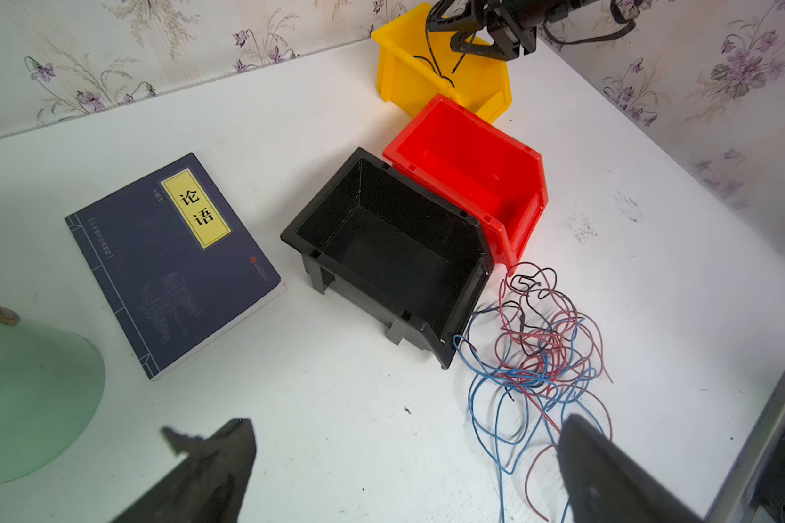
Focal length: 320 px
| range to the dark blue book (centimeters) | 30 |
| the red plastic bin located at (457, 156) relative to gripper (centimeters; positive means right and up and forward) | [+7, +1, +36] |
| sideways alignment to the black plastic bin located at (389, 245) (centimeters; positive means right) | -2 |
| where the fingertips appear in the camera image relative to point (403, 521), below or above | above |
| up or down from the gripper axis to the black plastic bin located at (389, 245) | down |
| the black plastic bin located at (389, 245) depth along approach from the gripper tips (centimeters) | 26 |
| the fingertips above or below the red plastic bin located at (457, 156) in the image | below |
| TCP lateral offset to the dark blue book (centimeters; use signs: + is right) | -21 |
